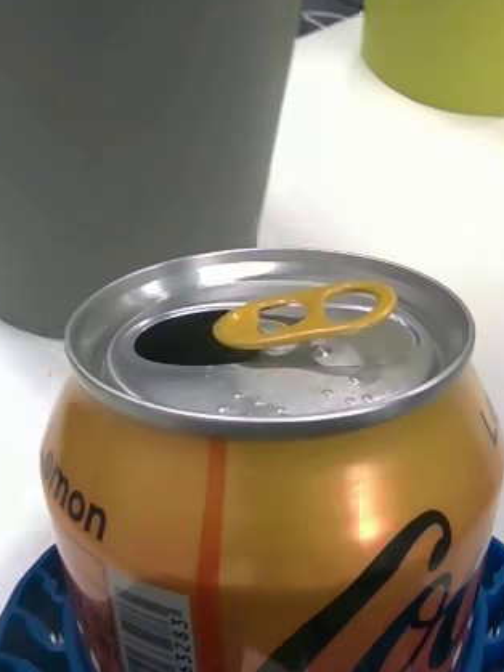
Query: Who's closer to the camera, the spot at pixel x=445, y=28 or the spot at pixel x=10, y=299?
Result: the spot at pixel x=10, y=299
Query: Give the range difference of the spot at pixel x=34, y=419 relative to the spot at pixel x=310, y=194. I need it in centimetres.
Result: -10.6 centimetres
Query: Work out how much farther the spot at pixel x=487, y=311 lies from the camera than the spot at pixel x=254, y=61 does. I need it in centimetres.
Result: 10.8 centimetres
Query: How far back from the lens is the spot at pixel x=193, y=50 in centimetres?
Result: 19.3 centimetres
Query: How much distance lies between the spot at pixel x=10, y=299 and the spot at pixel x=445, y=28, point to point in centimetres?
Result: 31.7 centimetres
